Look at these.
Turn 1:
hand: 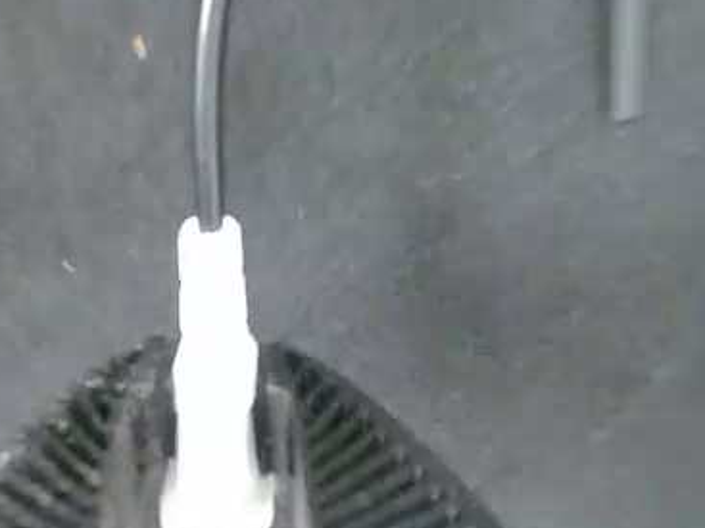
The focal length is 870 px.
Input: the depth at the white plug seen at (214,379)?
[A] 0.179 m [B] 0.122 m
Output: B
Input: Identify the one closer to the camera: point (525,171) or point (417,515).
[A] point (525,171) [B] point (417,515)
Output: B
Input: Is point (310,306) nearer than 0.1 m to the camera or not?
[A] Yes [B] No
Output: B
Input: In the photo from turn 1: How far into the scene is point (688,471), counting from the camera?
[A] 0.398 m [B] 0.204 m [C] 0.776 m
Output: B
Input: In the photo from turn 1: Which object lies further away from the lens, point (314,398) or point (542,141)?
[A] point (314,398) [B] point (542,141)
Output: B
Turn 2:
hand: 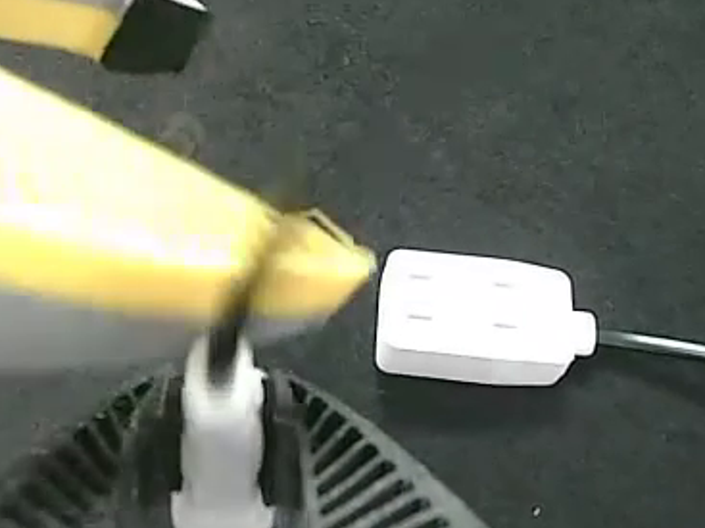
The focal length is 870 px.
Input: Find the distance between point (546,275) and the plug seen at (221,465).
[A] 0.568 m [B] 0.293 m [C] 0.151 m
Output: C
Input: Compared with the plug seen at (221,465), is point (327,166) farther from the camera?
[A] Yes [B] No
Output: A
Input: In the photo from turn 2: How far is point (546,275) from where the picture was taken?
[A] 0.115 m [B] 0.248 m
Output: B
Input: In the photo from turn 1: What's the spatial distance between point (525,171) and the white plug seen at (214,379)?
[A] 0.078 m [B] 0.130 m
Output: A
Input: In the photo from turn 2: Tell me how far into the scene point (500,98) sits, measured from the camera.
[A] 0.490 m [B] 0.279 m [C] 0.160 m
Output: B
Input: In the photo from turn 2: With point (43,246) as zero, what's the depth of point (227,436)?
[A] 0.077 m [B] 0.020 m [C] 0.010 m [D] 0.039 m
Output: D
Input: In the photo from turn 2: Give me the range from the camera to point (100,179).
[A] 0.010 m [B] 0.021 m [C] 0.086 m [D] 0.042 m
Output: C
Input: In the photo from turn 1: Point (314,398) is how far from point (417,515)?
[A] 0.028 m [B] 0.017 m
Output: A
